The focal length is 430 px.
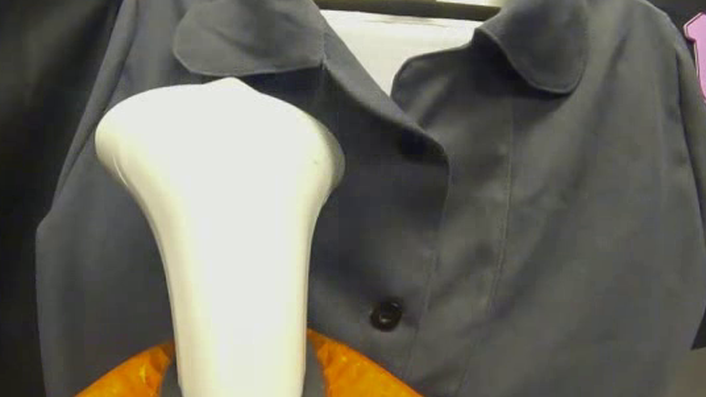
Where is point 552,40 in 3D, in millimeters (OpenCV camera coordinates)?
(112, -90, 200)

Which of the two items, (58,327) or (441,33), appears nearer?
(58,327)

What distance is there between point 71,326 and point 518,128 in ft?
0.83

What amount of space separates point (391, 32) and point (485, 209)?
4.50 inches

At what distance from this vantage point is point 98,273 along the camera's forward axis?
18.5 centimetres

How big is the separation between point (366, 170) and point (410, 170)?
20mm

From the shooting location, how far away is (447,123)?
20.6 centimetres

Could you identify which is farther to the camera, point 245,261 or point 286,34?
point 286,34

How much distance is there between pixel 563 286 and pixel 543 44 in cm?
14.4

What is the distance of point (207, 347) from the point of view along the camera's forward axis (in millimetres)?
105

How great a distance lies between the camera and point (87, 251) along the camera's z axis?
0.18 metres

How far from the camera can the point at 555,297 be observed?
0.697 ft

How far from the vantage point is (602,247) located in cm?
21.4

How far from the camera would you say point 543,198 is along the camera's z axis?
0.21m

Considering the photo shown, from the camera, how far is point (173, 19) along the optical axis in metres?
0.20

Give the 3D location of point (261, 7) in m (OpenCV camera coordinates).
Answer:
(-0.042, -0.111, 0.195)

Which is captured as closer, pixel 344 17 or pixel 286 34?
pixel 286 34

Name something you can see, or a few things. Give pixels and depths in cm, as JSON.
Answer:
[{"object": "garment steamer", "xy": [228, 248], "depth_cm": 11.4}, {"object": "dark grey shirt", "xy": [549, 223], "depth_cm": 20.9}]
